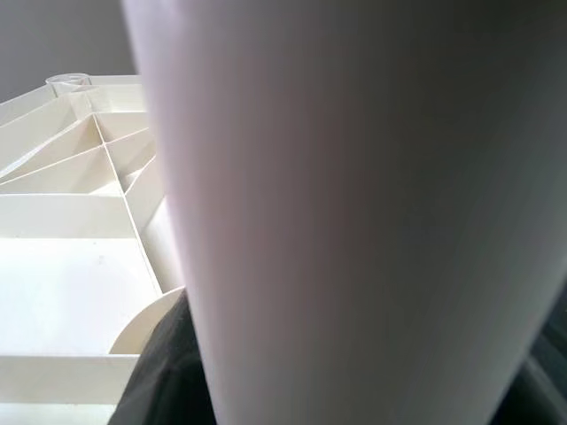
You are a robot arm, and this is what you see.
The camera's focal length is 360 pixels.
For my depth test, please say which of the point at (493,90) and the point at (182,307) is the farther object. Answer: point at (182,307)
What's the distance from my viewpoint to the point at (503,305) (cm)? Just the number. Answer: 5.9
From the camera, how far is the point at (291,56) (cm)? Just the number. Answer: 4.0
Kindly provide the distance between the point at (111,266) and the point at (503,305). Answer in cm. Just the number. Answer: 23.2
